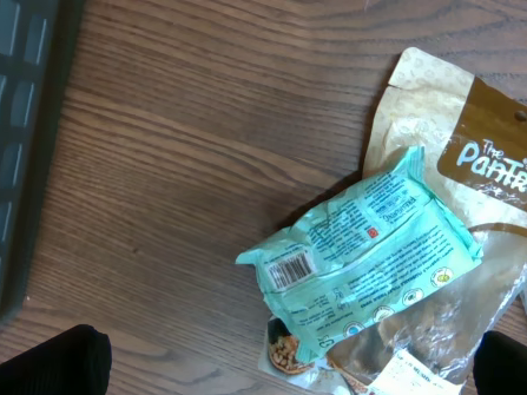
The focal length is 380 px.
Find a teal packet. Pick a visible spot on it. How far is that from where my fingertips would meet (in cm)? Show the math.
Where the fingertips would meet: pixel (283, 349), depth ≈ 9.5 cm
Teal packet: pixel (379, 245), depth ≈ 21.4 cm
Forward = object depth − fingertip depth = 21.4 − 9.5 = 11.9 cm
Right of the fingertips ≈ 5.2 cm
Down from the fingertips ≈ -1.6 cm
Straight-line distance = √(forward² + right² + down²) = √(11.9² + 5.2² + (-1.6)²) = 13.1 cm
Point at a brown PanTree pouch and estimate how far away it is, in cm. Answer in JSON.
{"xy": [524, 178], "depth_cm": 20.5}
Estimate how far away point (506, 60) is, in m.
0.233
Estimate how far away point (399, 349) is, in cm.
22.3
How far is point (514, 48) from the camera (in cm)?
23.2
